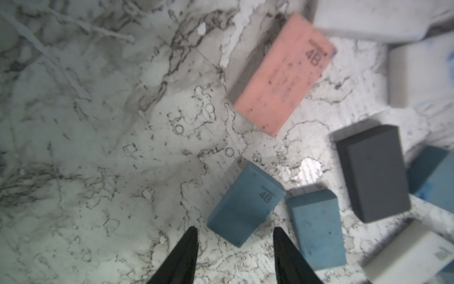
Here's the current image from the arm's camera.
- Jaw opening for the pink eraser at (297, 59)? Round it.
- 1 inch
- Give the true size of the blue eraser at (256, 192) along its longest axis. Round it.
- Around 2 inches long.
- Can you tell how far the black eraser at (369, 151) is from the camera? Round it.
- The black eraser at (369, 151) sits about 3 inches away.
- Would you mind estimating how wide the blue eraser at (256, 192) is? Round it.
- Best guess: 1 inch.
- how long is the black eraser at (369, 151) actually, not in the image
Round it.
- I make the black eraser at (369, 151) about 2 inches.
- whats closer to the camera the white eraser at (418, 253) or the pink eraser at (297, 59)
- The closer one is the pink eraser.
